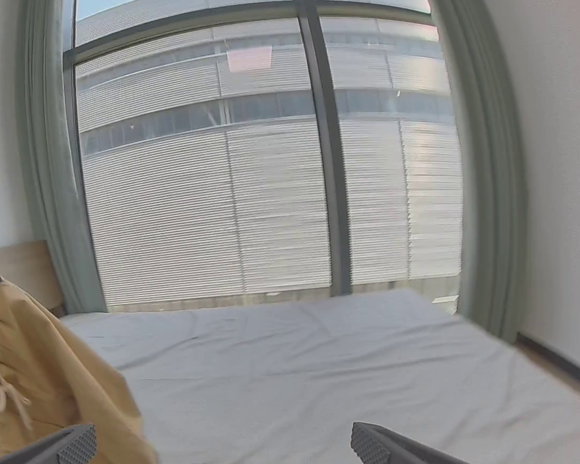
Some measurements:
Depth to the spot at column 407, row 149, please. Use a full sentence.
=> Measured from the camera, the spot at column 407, row 149 is 1.49 m away.
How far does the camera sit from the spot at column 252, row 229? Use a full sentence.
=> Relative to the camera, the spot at column 252, row 229 sits at a depth of 1.51 m.
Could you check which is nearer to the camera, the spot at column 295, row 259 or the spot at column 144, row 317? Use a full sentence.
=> In the depth comparison of the spot at column 295, row 259 and the spot at column 144, row 317, the closer one is the spot at column 144, row 317.
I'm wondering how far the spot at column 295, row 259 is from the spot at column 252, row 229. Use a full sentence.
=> Measured point to point, the spot at column 252, row 229 and the spot at column 295, row 259 are 0.29 m apart.
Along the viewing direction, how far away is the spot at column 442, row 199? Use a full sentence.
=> Looking through the camera, the spot at column 442, row 199 is about 1.51 m away.
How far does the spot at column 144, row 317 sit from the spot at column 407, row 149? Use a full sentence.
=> The straight-line distance between the spot at column 407, row 149 and the spot at column 144, row 317 is 1.64 m.
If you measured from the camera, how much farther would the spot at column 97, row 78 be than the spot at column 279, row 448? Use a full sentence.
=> Behind the spot at column 279, row 448, at a greater camera distance, sits the spot at column 97, row 78, by 0.96 m.
